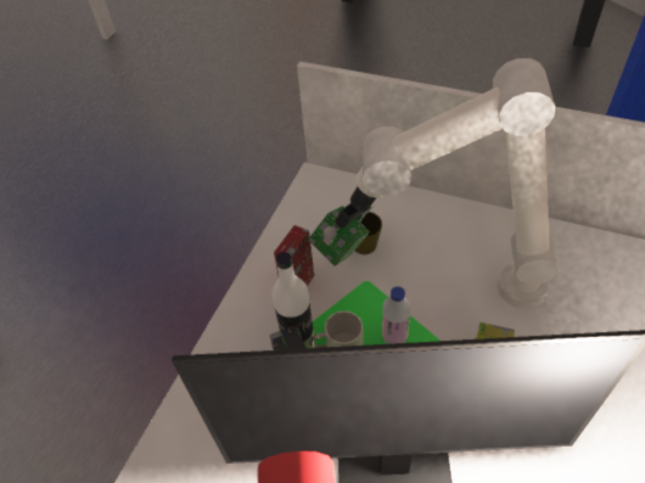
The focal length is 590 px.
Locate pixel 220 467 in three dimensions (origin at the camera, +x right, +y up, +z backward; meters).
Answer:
(-0.205, -0.457, -1.178)

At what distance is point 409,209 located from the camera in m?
1.600

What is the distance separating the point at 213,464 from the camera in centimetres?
118.4

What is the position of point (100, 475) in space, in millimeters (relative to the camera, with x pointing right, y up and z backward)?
(-725, -763, -1907)

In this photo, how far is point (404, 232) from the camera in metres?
1.548

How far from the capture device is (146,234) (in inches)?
101.51

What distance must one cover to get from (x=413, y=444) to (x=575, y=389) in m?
0.289

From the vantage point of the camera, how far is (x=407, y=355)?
75.6 cm

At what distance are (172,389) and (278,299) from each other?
0.336 meters

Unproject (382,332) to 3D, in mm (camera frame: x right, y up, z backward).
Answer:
(136, -207, -1322)

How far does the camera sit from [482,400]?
2.843 feet

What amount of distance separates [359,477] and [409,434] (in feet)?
0.785

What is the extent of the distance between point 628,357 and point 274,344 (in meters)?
0.668

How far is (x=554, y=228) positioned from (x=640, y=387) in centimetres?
45.8

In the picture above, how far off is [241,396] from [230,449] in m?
0.207

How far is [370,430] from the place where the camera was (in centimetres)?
93.9

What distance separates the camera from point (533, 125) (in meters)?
0.980

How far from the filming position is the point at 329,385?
81.3 centimetres
